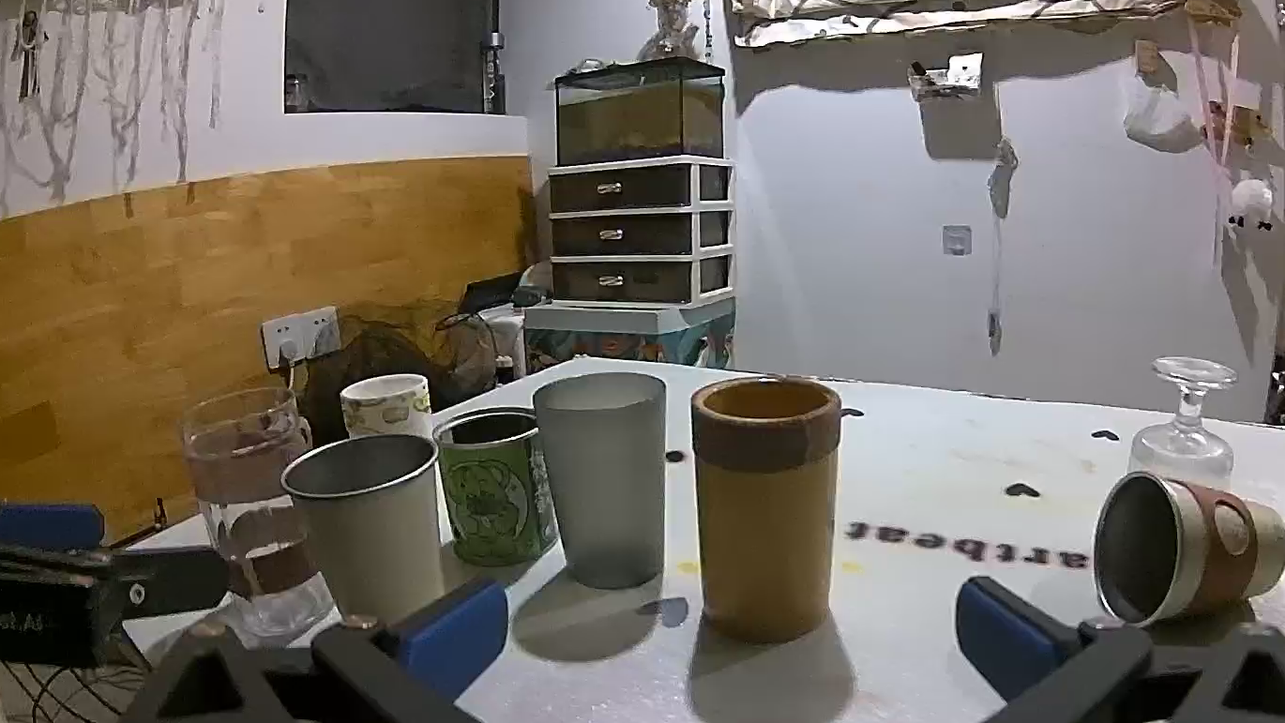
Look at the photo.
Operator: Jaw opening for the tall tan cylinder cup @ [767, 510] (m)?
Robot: 0.07
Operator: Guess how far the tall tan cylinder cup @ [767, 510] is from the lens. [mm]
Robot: 313
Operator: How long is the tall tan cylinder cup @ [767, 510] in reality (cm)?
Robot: 14
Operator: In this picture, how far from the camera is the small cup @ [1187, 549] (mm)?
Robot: 280
